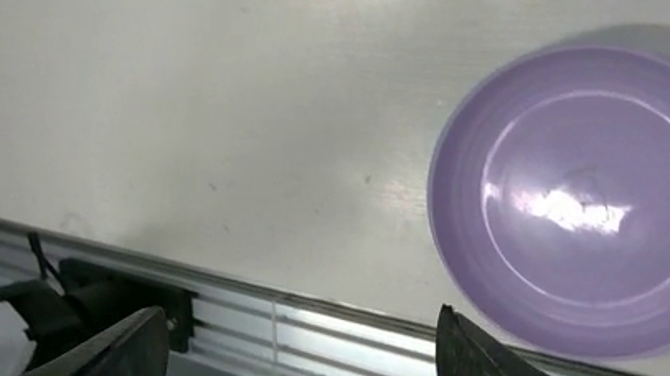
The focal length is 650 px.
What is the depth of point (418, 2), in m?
0.458
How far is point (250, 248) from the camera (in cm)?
60.1
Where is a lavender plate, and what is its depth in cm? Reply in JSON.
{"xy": [599, 197], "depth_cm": 42.5}
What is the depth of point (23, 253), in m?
0.799
